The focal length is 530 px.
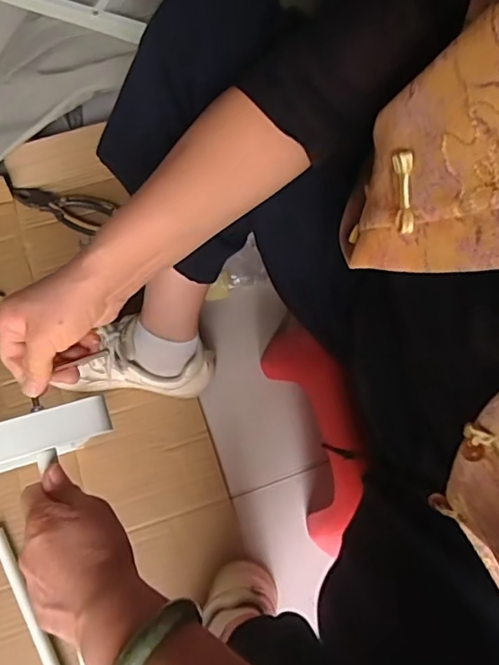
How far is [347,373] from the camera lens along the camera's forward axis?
1.747 ft

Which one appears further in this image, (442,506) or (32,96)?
(32,96)

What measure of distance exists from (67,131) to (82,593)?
647 millimetres

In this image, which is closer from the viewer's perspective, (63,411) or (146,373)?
(63,411)

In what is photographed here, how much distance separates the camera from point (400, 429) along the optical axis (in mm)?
422

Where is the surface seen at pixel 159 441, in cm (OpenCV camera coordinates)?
(-13.1, 14.5, 73.9)

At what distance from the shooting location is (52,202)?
0.77 meters

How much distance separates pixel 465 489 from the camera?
0.951 ft

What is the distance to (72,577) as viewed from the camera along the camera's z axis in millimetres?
328

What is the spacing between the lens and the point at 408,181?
282mm

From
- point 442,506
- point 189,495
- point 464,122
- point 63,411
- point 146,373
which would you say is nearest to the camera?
point 464,122

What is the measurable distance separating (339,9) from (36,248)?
597 mm

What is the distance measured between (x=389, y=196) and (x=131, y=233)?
17.2 cm

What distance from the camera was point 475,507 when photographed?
288 mm

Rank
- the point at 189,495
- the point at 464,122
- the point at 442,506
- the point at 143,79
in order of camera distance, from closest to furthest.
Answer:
1. the point at 464,122
2. the point at 442,506
3. the point at 143,79
4. the point at 189,495

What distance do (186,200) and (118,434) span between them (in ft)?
1.47

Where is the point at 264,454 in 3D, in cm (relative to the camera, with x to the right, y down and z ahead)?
(1.2, 16.2, 76.4)

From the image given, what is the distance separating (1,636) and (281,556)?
0.36m

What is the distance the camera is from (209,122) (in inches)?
14.39

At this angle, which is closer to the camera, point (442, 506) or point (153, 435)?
point (442, 506)

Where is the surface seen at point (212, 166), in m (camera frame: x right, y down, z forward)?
(-0.029, -0.121, 0.368)

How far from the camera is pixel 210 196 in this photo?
379 mm

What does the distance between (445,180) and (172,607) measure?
25.7 cm
